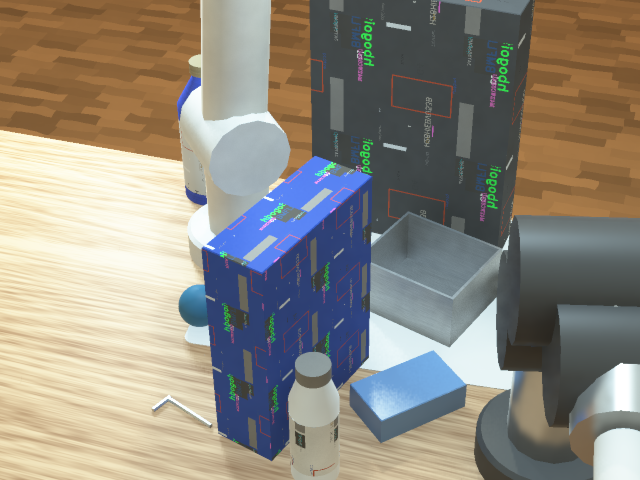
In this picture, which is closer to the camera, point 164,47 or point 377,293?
point 377,293

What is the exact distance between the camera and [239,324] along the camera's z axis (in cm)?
96.7

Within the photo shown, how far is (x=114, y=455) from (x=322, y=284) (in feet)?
0.81

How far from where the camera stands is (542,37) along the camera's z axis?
3.34 meters

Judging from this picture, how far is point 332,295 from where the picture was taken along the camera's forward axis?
103.5 cm

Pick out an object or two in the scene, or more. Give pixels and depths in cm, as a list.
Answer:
- ball (194, 306): 116.3 cm
- box (288, 297): 96.7 cm

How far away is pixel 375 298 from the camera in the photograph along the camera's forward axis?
1.19m

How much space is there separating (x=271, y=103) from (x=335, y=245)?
2095mm

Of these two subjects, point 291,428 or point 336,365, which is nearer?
point 291,428

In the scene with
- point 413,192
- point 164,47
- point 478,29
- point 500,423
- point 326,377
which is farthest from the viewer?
point 164,47

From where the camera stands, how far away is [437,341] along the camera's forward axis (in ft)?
3.83

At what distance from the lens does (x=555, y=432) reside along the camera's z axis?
3.193 feet

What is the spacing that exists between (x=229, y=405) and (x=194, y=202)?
1.261ft

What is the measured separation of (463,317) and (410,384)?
11.7 centimetres

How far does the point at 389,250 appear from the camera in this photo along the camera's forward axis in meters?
1.23

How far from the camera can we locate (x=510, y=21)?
3.609 feet

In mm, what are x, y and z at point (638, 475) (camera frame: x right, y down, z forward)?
(205, 151, 757)

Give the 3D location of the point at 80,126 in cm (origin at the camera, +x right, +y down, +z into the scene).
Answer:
(-60.7, -28.8, 298.6)
